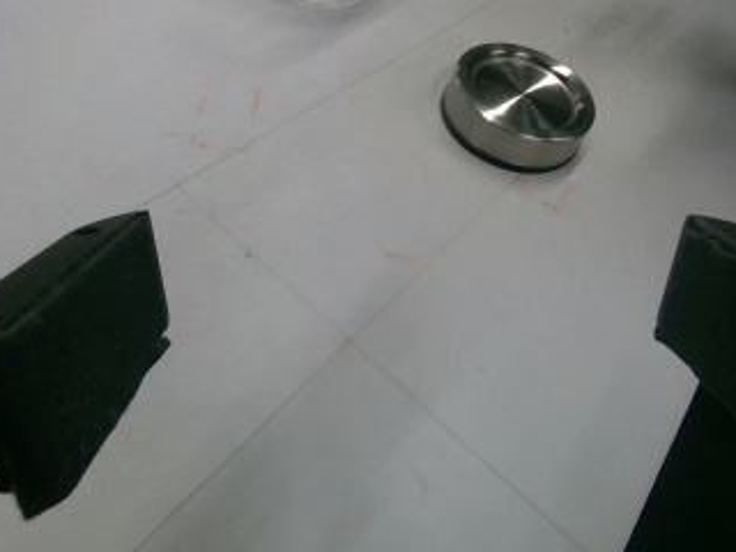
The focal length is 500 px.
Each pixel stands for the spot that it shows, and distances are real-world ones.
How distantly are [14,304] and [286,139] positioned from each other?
174 mm

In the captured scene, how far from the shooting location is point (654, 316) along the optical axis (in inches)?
8.06

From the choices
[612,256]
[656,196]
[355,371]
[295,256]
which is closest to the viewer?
[355,371]

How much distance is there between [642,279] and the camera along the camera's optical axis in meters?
0.214

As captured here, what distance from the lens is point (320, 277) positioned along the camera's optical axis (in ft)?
0.614

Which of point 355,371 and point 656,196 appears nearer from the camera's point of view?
point 355,371

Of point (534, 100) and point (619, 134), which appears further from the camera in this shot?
point (619, 134)

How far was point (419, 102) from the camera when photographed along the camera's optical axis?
25.0 centimetres

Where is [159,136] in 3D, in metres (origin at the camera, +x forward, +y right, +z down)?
(0.210, -0.087, -0.058)

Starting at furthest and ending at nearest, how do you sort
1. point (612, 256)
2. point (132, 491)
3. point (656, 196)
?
point (656, 196) > point (612, 256) > point (132, 491)

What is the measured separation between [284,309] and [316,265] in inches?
0.87

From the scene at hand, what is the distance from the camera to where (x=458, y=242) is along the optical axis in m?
0.207

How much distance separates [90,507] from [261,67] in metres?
0.197

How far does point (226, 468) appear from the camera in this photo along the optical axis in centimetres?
14.7

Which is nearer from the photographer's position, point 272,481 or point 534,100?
point 272,481

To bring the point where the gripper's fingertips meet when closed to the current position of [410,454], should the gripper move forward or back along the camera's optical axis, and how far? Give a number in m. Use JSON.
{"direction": "forward", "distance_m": 0.051}

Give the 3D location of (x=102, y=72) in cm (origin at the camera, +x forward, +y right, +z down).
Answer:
(22.4, -11.8, -9.0)

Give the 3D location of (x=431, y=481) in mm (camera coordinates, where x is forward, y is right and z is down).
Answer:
(155, 20, 64)

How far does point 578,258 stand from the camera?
214 mm

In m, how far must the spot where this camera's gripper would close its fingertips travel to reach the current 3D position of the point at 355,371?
0.073

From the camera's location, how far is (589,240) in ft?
0.723

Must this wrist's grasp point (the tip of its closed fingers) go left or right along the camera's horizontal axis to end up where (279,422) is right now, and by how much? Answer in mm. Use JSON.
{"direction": "left", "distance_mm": 35}

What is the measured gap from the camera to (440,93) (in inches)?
10.09

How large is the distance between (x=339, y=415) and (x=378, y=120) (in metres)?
0.142

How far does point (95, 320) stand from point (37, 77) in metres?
0.202

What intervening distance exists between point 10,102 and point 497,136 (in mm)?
205

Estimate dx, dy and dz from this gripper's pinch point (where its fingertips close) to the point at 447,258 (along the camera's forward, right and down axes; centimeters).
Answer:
(9.4, 2.4, -0.2)
